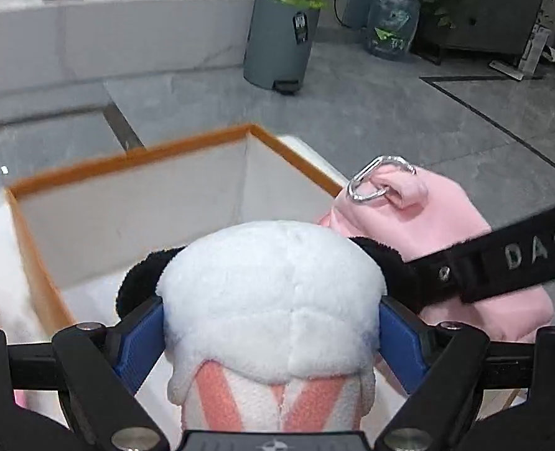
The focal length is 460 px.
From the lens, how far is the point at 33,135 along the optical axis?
1.176m

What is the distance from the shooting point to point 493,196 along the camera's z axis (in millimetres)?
1434

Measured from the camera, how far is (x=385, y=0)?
2.156 metres

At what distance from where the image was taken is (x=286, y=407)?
0.105 m

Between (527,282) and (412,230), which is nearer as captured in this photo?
(527,282)

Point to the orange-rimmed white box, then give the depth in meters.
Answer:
(132, 160), 0.318 meters

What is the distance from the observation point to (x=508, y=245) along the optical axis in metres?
0.127

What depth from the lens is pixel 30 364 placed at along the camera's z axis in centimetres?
8.5

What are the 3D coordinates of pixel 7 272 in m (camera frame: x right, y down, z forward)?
(-0.215, 0.040, 0.327)

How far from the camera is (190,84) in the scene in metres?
1.616

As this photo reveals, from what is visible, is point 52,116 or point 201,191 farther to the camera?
point 52,116

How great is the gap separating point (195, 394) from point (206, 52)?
1.753 m

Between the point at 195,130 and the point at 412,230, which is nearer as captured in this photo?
the point at 412,230

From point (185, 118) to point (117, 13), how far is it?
1.494ft

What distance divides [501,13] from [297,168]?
2886mm

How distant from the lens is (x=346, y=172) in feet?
4.418

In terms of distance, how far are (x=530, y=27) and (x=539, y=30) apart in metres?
0.131

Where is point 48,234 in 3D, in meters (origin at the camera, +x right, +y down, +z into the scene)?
(-0.161, 0.008, 0.301)
